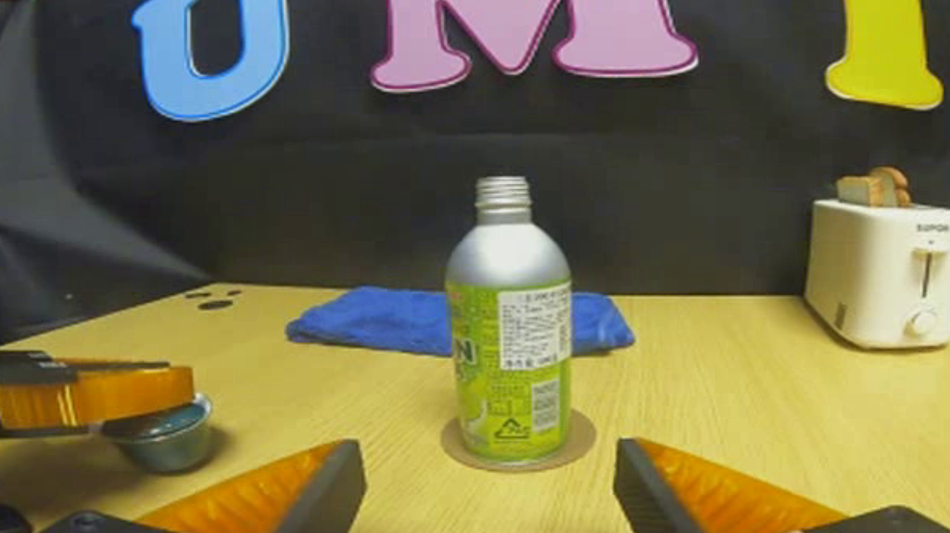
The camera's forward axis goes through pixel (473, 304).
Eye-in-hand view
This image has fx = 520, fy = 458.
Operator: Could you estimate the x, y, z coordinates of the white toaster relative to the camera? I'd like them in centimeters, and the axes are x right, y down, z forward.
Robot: (34.0, -4.9, 32.3)
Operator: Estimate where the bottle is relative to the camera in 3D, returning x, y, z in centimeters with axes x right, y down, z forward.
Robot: (1.4, -1.7, 23.8)
